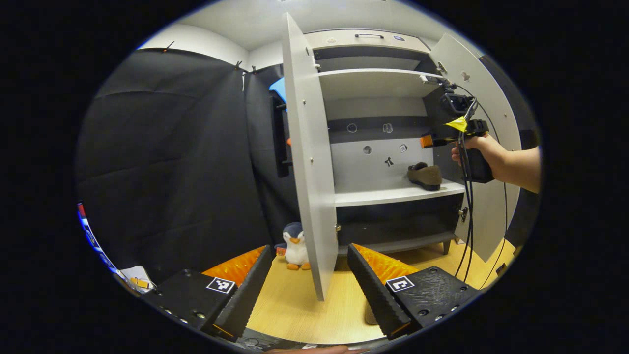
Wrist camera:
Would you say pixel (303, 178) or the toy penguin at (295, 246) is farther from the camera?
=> The toy penguin at (295, 246).
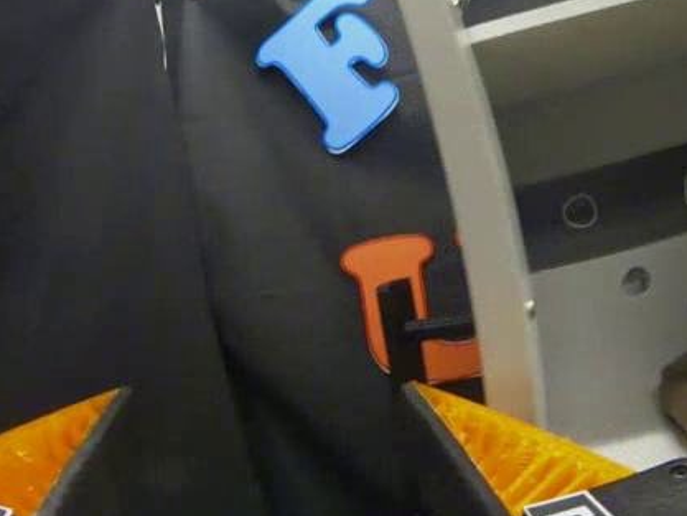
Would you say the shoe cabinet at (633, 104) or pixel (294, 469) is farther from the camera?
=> Pixel (294, 469).
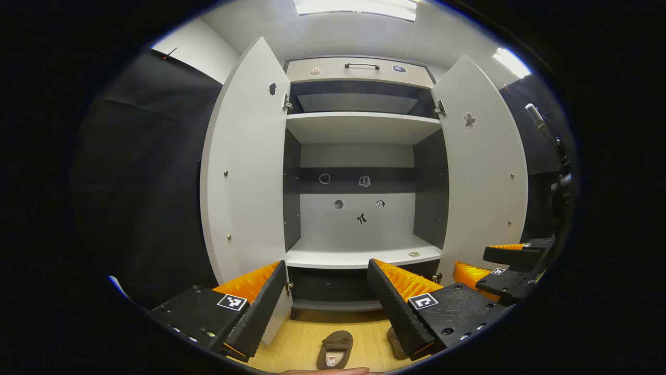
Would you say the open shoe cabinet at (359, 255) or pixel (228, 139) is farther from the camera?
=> The open shoe cabinet at (359, 255).
